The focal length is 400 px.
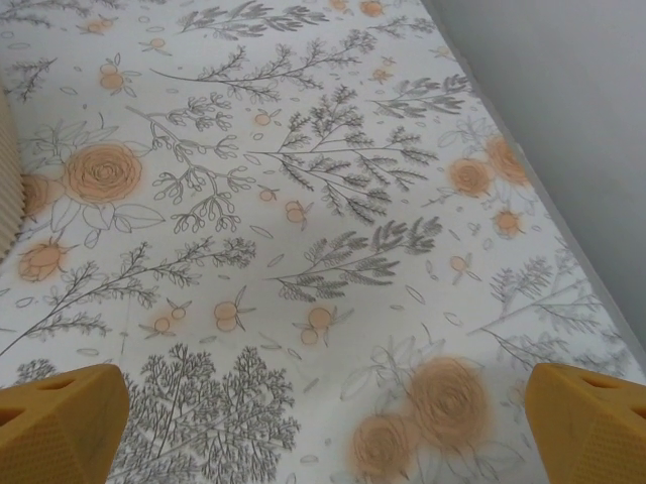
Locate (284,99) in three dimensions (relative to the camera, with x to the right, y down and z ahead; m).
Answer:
(-0.026, -0.093, 0.260)

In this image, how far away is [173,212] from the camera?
8.46 inches

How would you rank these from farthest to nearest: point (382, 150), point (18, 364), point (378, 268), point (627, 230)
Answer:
point (627, 230)
point (382, 150)
point (378, 268)
point (18, 364)

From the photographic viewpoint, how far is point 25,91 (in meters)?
0.23

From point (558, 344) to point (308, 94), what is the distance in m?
0.22

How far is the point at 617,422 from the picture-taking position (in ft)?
0.22

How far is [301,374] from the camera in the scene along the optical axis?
19.4 cm

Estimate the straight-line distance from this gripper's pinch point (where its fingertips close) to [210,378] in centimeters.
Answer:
11.1

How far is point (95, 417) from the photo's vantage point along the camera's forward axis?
8.3cm

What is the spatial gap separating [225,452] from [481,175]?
0.22 meters

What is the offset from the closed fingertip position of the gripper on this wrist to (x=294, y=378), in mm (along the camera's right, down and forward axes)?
(-15, 32, 99)

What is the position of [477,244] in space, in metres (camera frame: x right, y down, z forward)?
(0.094, 0.002, 0.242)

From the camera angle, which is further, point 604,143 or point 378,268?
point 604,143

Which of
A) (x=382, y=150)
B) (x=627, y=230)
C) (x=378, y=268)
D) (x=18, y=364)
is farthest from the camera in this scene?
(x=627, y=230)

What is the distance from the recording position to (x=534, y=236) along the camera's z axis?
9.95 inches

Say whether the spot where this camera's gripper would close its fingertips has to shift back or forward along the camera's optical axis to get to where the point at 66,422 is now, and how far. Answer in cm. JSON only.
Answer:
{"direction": "back", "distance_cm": 1.9}

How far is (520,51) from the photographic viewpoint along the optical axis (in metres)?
0.40

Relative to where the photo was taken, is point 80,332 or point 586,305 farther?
point 586,305

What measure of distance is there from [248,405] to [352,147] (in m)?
0.16

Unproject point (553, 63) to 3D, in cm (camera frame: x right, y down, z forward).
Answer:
(21.7, -16.8, 37.2)

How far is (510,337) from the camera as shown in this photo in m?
0.22

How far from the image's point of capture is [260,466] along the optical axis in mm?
175

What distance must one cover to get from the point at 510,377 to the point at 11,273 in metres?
0.26

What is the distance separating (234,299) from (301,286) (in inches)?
1.38

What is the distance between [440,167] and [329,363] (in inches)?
5.74

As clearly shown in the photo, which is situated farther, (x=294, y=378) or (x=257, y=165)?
(x=257, y=165)

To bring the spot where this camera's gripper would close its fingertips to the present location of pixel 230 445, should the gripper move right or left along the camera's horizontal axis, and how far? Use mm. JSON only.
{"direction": "left", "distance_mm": 42}
